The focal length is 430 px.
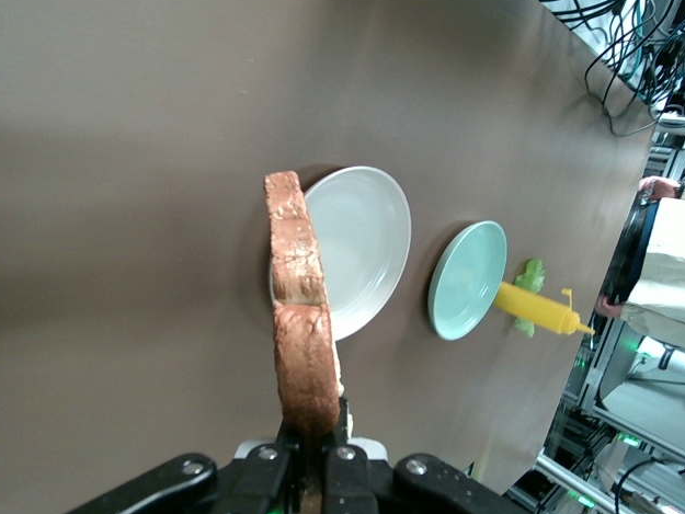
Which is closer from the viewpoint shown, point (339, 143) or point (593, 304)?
point (339, 143)

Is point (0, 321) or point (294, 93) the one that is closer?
point (0, 321)

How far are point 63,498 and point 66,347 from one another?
14.2 cm

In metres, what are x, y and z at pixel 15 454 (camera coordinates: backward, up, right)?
(-0.320, -0.150, -0.248)

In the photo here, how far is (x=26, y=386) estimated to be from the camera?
31.0 cm

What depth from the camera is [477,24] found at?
52.5 centimetres

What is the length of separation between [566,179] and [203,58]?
79.2cm

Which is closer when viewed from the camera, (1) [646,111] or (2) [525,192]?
(2) [525,192]

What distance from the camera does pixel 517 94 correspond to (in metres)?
0.640

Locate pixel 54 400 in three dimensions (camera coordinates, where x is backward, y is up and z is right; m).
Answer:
(-0.326, -0.111, -0.223)

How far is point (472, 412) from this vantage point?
0.934 meters

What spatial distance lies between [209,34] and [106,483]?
0.394 meters

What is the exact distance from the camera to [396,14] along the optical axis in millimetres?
435

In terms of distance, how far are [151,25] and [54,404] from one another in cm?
29.3

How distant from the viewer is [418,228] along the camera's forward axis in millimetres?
576

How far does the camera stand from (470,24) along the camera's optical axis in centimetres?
51.7

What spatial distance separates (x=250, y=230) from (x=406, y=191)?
0.222m

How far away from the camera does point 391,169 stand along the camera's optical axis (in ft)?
1.648

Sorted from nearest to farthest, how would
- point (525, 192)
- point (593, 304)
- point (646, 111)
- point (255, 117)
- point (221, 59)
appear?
point (221, 59) < point (255, 117) < point (525, 192) < point (646, 111) < point (593, 304)

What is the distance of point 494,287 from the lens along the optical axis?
74.3 centimetres

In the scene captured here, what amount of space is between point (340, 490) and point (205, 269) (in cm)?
31.4

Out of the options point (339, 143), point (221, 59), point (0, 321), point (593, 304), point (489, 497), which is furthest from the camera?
point (593, 304)

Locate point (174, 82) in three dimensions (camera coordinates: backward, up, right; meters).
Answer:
(-0.315, 0.129, -0.125)
